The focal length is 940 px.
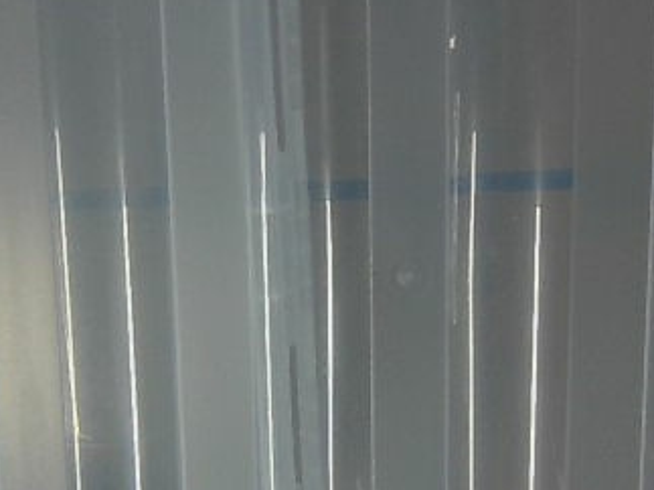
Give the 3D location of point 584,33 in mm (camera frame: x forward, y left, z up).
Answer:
(291, -80, 66)

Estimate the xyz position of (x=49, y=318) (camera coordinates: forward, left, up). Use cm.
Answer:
(30.4, 8.8, -2.4)

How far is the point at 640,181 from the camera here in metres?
0.295

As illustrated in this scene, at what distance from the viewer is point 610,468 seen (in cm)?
30.7

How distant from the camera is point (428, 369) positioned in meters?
0.307

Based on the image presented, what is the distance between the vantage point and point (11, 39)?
29.3cm

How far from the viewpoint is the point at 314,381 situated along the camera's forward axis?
1.016 feet

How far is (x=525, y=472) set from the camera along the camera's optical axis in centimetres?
30.9

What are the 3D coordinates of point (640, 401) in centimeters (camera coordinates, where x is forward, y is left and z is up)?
(30.4, -10.3, -5.2)

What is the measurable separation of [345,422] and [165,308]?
0.229 ft

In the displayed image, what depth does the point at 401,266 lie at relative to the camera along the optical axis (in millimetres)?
303

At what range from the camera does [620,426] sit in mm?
305

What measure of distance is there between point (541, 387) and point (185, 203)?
13.0 centimetres

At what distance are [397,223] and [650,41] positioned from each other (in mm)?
97

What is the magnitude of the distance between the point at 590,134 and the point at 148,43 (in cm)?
13.9

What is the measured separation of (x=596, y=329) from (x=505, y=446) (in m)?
0.049

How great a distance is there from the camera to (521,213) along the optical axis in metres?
0.299

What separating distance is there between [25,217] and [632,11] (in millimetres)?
199
